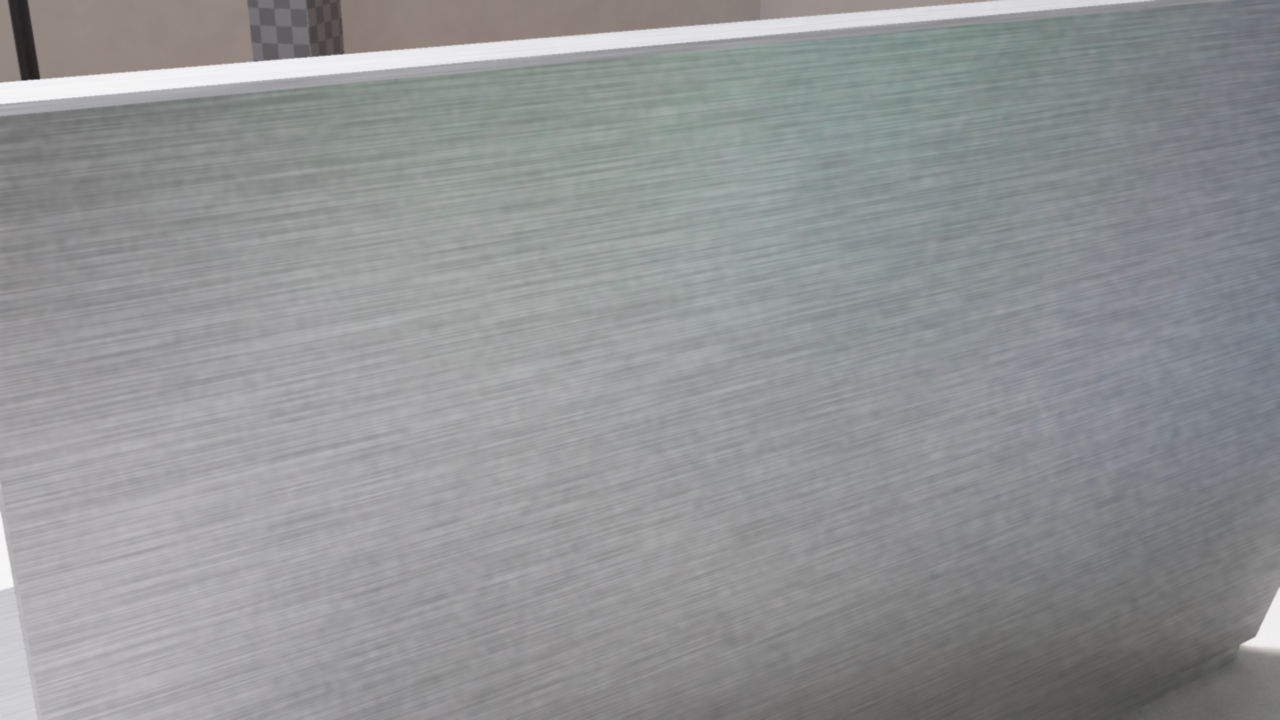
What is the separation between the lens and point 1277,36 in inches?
10.08

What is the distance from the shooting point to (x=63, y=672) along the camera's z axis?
0.18m

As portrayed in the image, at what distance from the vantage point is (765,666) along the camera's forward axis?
27.2cm

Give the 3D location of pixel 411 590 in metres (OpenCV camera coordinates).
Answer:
(-0.036, 0.036, 0.206)

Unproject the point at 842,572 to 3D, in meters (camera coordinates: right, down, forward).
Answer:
(0.041, 0.043, 0.270)

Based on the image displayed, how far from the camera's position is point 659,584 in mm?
239

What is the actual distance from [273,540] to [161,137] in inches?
2.49

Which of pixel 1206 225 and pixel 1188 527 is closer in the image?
pixel 1206 225

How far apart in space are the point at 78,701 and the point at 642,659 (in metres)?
0.10

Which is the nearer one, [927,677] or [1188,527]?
[927,677]

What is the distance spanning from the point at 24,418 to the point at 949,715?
24.2 centimetres

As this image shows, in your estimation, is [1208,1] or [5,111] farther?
[1208,1]

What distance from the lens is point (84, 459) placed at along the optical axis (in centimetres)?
16.4

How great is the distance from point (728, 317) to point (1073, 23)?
0.08 m

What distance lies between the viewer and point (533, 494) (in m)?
0.21

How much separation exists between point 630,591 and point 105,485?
0.323 ft

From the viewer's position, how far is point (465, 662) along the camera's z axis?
222mm

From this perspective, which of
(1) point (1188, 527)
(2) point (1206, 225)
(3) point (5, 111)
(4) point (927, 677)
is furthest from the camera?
(1) point (1188, 527)

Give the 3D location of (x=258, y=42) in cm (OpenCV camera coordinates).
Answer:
(-54.3, -45.2, 187.8)

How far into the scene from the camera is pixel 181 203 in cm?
15.4

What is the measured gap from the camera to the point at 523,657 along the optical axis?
0.752ft

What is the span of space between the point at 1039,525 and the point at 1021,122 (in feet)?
0.37

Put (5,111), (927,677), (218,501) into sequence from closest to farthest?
1. (5,111)
2. (218,501)
3. (927,677)
